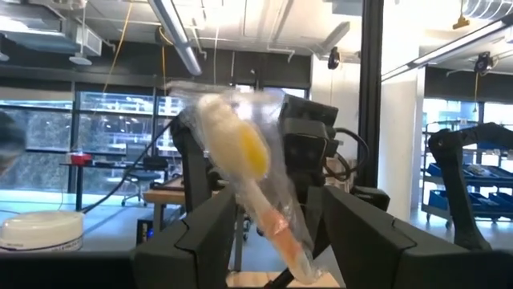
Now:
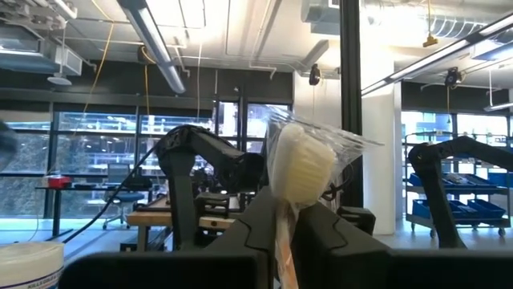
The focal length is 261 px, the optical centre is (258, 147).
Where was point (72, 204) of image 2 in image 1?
[93, 181]
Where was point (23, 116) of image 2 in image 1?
[48, 95]
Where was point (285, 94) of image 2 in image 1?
[303, 78]
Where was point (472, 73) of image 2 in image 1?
[506, 58]
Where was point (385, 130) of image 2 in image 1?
[405, 117]
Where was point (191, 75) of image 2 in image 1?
[208, 57]
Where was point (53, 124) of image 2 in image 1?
[75, 103]
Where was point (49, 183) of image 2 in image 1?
[72, 160]
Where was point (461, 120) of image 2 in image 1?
[488, 109]
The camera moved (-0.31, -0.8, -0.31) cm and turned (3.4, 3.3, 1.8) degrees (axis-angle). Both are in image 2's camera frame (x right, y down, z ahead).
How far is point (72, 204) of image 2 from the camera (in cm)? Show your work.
Match in image 1: (93, 181)
Lens distortion: small
With the camera's turn undone = (93, 181) rotated by (-3.4, -3.3, -1.8) degrees = (71, 204)
Shift in x = 71 − 72 = -1 px, too small to triangulate
Depth by eye ≈ 387.9 cm
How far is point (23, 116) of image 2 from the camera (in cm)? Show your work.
Match in image 1: (48, 95)
Lens distortion: small
With the camera's turn undone = (48, 95) rotated by (-3.4, -3.3, -1.8) degrees = (23, 116)
Shift in x = 23 − 23 = 0 px, too small to triangulate
Depth by eye ≈ 419.2 cm
